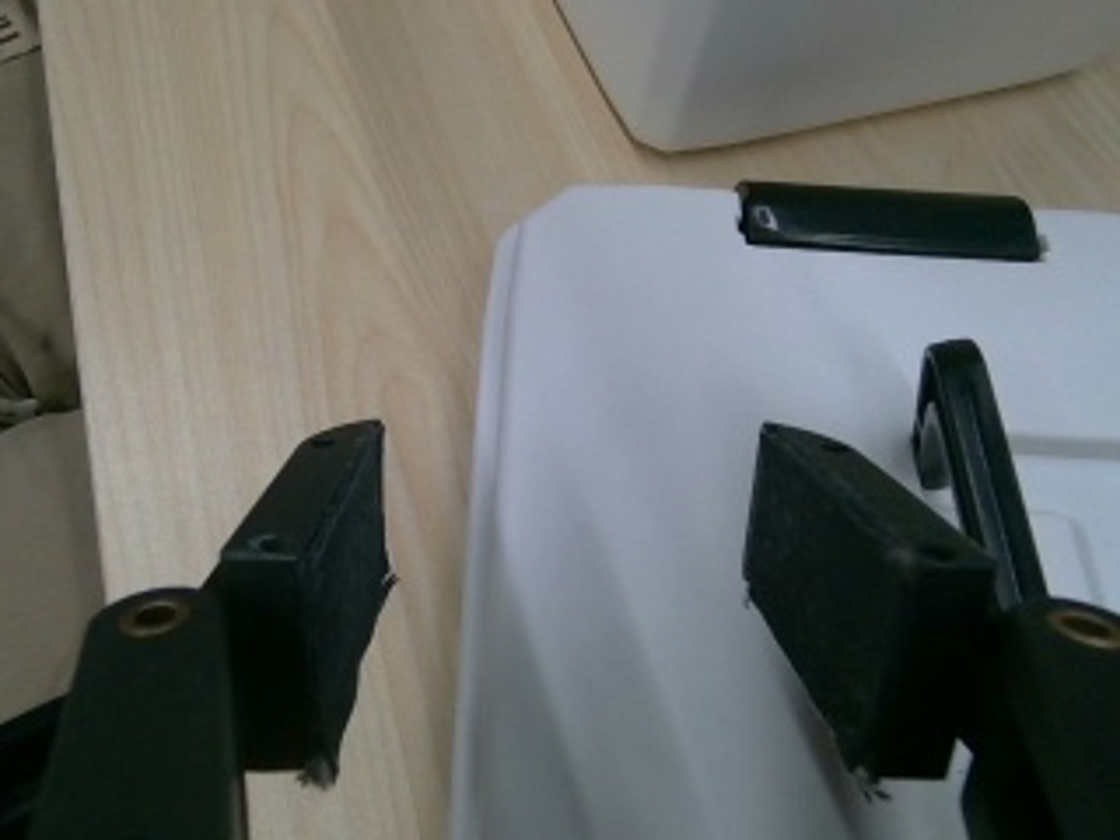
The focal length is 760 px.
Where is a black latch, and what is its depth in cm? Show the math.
Location: (890, 222)
Edge pixels: (742, 213), (1035, 230)
Size in pixels = sqrt((1035 - 742)**2 + (230 - 213)**2) = 293 px
Physical size ~ 6.7 cm
Depth = focal length * physical size / size in pixels = 760 * 6.7 / 293 = 17.4 cm
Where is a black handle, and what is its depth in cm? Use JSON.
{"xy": [974, 456], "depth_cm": 9.1}
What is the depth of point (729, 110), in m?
0.199
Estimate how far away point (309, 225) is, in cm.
20.2
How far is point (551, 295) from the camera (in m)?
0.162
